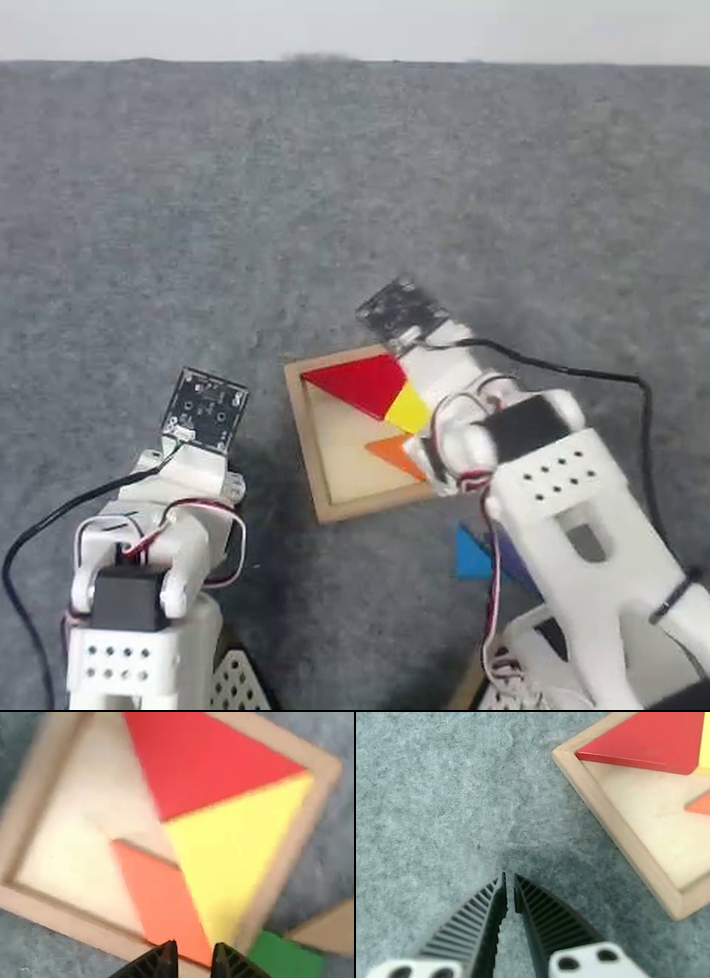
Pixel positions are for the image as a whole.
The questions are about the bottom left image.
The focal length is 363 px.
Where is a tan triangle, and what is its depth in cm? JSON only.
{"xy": [335, 929], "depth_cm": 16.7}
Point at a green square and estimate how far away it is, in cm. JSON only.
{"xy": [286, 965], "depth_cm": 16.7}
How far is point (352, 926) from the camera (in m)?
0.17
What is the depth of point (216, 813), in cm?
15.7
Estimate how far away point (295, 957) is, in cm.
16.7
